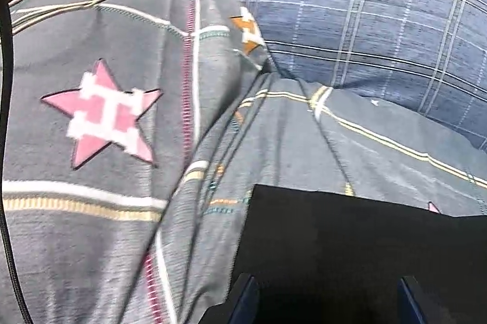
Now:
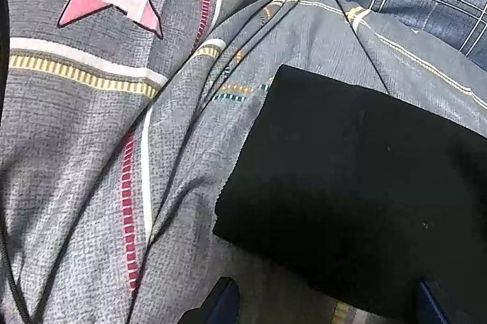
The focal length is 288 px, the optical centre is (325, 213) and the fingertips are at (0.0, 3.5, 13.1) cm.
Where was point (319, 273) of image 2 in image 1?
out of view
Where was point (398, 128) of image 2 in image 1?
[356, 217]
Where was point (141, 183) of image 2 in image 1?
[164, 293]
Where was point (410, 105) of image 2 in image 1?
[365, 199]
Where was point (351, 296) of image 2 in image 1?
out of view
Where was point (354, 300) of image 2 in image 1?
out of view
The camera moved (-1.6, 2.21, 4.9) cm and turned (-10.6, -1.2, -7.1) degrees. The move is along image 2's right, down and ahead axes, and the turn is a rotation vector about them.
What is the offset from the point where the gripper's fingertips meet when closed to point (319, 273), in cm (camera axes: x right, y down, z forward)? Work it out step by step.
Same point in image 1: out of view, so can't triangulate
Depth by eye ≈ 12.3 cm
Right of the camera = (x − centre x) × depth ÷ focal length = (319 − 325) × 12.3 ÷ 288 = -0.3 cm
Down from the camera = (y − centre y) × depth ÷ focal length = (273 − 213) × 12.3 ÷ 288 = 2.6 cm
From the fingertips = (right, down, depth) − fingertips = (-0.3, 2.6, 12.3) − (0.0, 3.5, 13.1) = (-0.3, -0.9, -0.8) cm
Is that point where the fingertips would close? maybe
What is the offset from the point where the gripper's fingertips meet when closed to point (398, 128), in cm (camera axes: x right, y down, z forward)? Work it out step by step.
Same point in image 1: (356, 217)
Lens distortion: too large to triangulate
Depth by eye ≈ 15.7 cm
Right of the camera ≈ 4.2 cm
Down from the camera ≈ -4.9 cm
From the fingertips = (right, down, depth) − fingertips = (4.2, -4.9, 15.7) − (0.0, 3.5, 13.1) = (4.2, -8.4, 2.6) cm
Is that point where the fingertips would close? no
